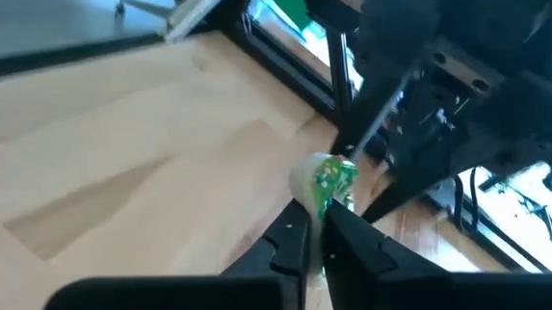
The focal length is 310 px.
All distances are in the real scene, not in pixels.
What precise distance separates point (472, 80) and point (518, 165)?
4.3cm

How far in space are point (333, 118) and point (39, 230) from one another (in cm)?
36.1

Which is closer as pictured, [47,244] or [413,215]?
[47,244]

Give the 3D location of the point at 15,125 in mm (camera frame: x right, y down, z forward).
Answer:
(-175, -20, 216)

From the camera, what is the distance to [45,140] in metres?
0.22

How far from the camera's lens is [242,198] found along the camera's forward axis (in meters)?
0.27

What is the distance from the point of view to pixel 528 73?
4.22 inches

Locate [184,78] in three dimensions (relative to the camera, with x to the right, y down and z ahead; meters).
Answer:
(-0.100, -0.084, 0.347)

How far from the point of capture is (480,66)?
0.12 meters

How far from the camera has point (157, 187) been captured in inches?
9.41

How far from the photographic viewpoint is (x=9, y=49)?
0.829ft

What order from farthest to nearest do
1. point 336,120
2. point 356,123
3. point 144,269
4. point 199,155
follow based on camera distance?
1. point 336,120
2. point 199,155
3. point 144,269
4. point 356,123

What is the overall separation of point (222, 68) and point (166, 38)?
73 millimetres

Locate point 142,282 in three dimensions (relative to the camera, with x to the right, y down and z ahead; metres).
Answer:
(-0.015, 0.014, 0.036)

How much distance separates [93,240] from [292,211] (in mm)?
156

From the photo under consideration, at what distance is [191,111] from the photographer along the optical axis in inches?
12.49

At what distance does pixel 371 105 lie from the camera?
14.2cm

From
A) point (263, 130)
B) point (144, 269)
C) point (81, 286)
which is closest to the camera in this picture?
point (81, 286)

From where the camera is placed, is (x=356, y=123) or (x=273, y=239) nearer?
(x=273, y=239)

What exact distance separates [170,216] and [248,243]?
62 mm

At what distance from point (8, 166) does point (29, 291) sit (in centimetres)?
8.1

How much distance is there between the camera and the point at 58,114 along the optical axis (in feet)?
0.78
